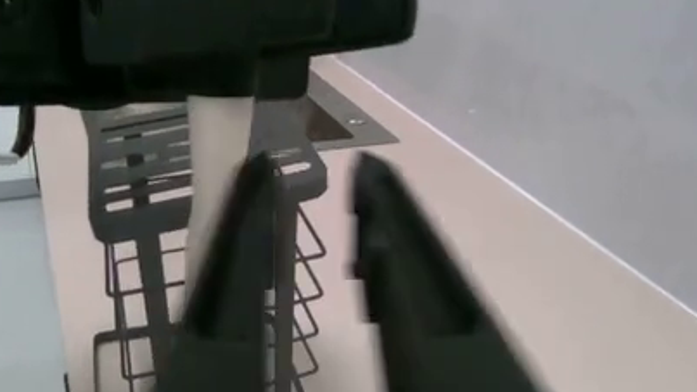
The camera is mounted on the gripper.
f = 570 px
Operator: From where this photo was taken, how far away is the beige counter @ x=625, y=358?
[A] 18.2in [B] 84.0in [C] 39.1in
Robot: [A]
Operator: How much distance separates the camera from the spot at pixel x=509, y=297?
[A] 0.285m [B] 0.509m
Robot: [B]
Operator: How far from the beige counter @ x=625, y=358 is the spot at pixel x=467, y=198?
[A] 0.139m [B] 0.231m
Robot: [B]
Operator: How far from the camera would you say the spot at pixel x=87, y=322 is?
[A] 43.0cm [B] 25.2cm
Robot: [A]
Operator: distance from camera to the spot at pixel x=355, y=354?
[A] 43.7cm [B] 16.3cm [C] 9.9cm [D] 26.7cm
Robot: [A]
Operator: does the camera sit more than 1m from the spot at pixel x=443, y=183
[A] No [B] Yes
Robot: [A]
